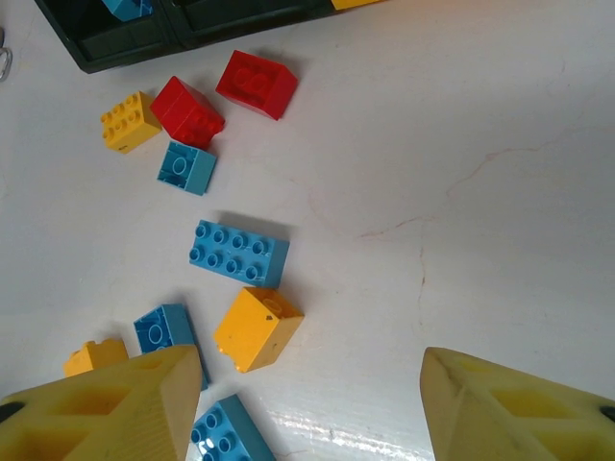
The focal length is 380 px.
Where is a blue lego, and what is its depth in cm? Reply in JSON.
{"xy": [251, 258], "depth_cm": 23.8}
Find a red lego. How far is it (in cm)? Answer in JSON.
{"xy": [259, 84], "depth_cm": 25.5}
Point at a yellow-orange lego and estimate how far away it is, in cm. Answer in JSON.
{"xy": [261, 321], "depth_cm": 21.4}
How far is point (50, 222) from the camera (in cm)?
37.5
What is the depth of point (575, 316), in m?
0.175
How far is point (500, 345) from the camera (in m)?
0.187
